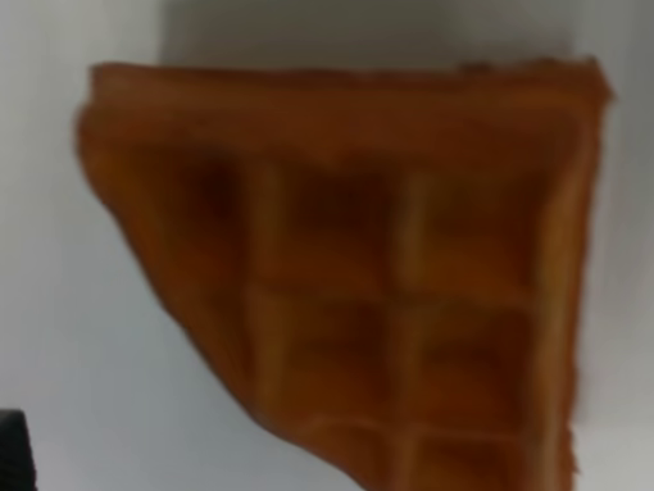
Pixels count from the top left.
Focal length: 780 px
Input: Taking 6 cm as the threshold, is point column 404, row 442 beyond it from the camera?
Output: Yes
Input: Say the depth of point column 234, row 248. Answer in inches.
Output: 5 in
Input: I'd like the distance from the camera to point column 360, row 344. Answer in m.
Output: 0.13 m
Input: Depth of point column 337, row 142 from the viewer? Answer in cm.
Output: 11 cm
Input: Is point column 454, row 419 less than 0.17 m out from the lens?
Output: Yes
